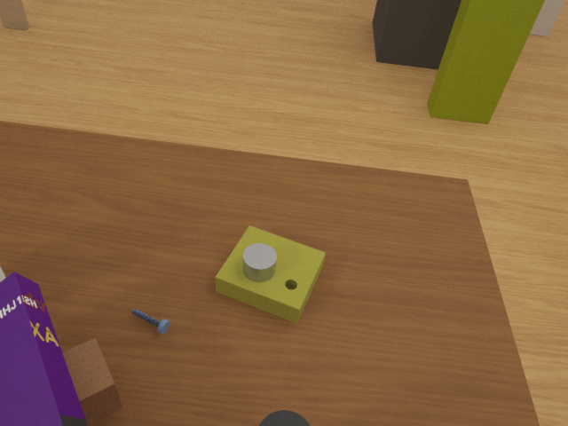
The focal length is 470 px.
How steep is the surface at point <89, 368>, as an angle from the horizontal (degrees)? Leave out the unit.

0

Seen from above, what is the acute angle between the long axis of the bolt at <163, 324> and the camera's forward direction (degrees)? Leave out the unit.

68

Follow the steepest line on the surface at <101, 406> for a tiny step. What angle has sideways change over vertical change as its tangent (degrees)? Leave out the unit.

0

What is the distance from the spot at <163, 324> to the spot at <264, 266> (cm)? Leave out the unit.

9.6

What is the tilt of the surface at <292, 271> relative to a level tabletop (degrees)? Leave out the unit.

0

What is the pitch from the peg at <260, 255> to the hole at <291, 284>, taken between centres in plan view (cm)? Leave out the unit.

3.3

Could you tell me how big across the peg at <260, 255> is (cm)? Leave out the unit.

3.0

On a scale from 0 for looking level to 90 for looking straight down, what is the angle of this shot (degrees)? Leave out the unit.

44

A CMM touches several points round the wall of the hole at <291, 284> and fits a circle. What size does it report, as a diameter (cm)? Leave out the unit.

1.1

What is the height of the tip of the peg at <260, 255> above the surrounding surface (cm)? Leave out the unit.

1.9

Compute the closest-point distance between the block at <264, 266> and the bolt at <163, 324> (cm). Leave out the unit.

5.2

